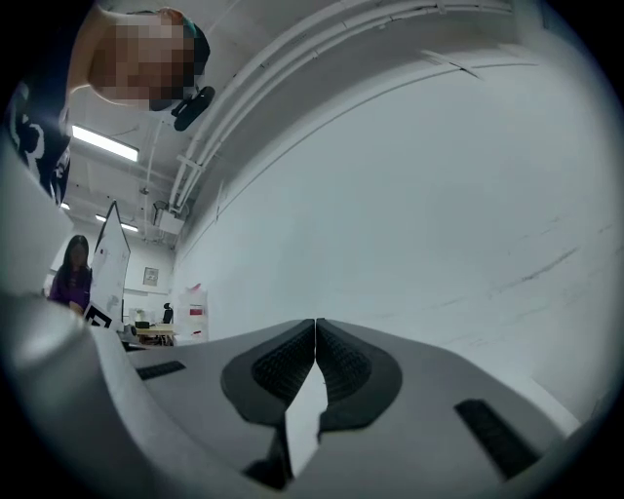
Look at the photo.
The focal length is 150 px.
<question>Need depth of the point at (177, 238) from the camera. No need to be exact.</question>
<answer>316 centimetres</answer>
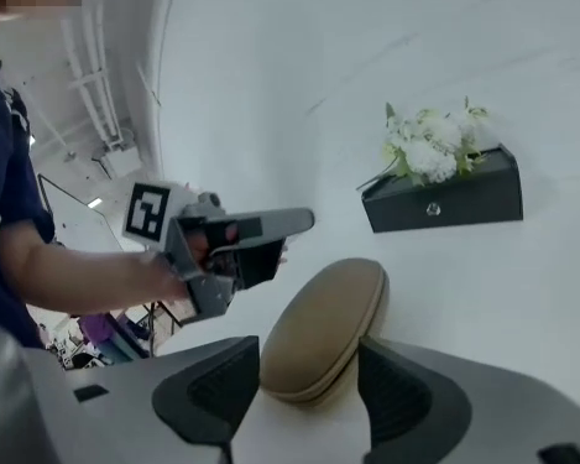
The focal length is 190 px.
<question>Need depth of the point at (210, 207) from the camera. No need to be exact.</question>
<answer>20 centimetres</answer>
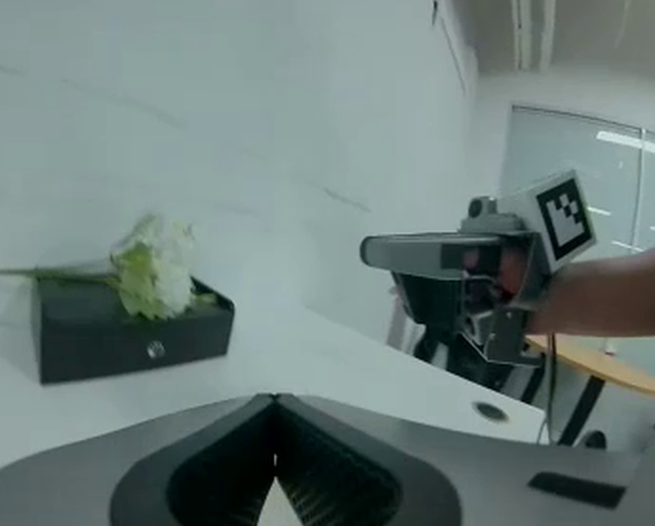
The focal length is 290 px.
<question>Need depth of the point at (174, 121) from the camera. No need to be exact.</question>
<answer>35 centimetres</answer>
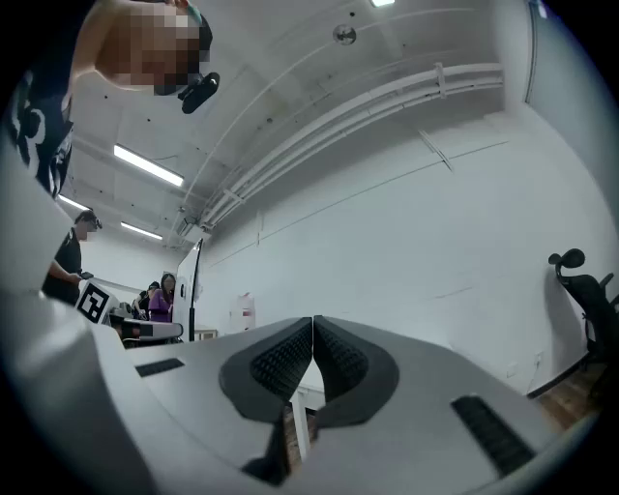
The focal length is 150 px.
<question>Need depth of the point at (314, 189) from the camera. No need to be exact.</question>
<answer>173 centimetres</answer>
